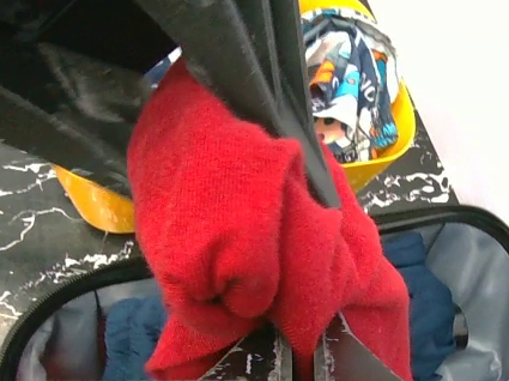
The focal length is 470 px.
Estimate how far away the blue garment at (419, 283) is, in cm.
39.1
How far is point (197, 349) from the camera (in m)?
0.112
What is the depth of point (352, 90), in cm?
36.7
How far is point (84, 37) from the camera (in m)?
0.125
